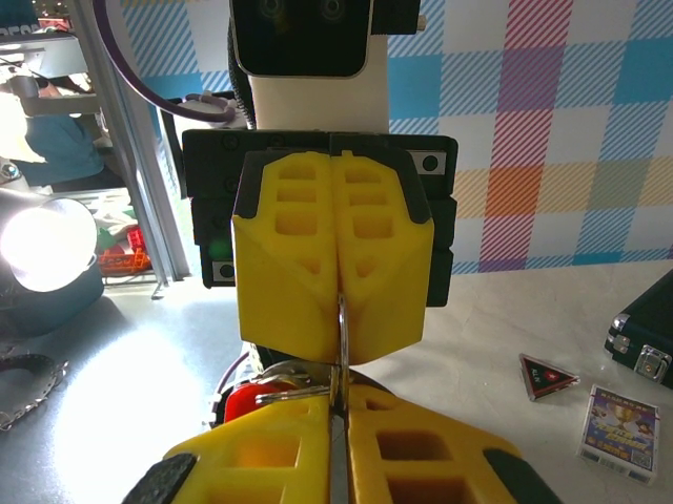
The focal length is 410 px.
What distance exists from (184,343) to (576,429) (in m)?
0.494

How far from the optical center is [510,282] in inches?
25.97

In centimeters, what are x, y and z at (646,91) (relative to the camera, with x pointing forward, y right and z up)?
(61.2, 47.0, 24.2)

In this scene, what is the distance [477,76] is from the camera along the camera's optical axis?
596 mm

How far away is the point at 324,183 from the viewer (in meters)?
0.113

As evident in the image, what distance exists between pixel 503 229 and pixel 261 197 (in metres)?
0.692

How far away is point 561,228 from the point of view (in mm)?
721

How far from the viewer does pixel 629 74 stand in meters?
0.599

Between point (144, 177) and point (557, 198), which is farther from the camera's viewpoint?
point (557, 198)

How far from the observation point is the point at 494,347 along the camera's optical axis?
537 millimetres

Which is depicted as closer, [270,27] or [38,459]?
[270,27]

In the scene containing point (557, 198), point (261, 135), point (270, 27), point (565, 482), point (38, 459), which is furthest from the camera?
point (557, 198)

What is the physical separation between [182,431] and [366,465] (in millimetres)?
464

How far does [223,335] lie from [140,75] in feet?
1.296

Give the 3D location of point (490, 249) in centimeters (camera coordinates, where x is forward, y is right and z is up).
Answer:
(73.9, 28.5, 0.7)

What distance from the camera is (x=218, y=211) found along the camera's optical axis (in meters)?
0.152

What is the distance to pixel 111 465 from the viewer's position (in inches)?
16.74
